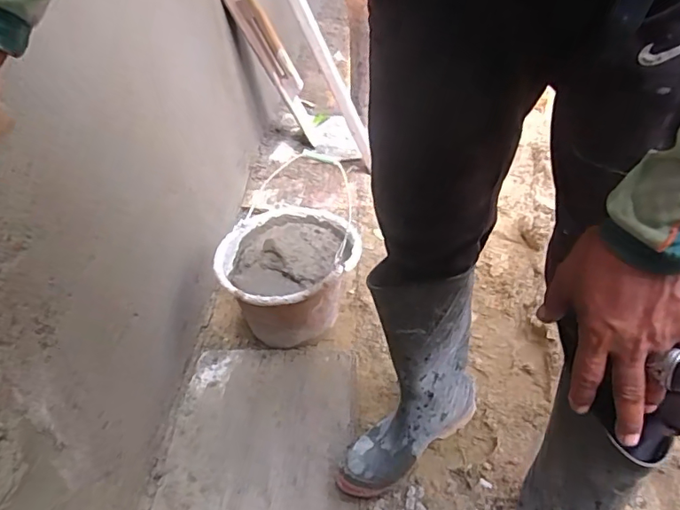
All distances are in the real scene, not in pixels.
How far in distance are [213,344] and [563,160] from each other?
34.41 inches

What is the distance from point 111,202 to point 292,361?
0.47 metres

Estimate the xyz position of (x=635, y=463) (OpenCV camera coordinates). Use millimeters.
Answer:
(264, 186, 444)

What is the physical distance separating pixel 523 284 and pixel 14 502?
3.010 ft

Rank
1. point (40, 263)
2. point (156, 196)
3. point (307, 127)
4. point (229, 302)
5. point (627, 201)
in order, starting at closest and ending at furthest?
point (627, 201)
point (40, 263)
point (156, 196)
point (229, 302)
point (307, 127)

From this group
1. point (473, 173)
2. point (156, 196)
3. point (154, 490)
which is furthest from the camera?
point (156, 196)

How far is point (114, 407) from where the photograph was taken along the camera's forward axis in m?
0.82

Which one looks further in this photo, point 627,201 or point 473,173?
point 473,173

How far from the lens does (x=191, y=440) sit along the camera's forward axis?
0.96 m

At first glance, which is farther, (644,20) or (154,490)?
(154,490)

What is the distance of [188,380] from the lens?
1057 millimetres

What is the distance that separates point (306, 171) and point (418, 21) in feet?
3.77

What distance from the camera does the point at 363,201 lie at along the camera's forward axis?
153.9 centimetres

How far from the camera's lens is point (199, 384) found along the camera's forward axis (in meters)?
1.05

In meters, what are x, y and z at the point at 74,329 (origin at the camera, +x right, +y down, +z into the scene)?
(-0.351, 0.098, 0.721)

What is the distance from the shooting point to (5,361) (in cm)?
59.2

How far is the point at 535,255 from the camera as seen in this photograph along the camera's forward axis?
1099mm

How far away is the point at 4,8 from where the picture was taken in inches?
14.34

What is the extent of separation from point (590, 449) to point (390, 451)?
42.9 cm

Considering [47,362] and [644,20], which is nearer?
[644,20]

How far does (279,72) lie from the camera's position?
1.61m

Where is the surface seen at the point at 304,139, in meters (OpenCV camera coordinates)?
(-0.125, -0.422, 1.888)

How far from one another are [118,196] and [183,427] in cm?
43.3
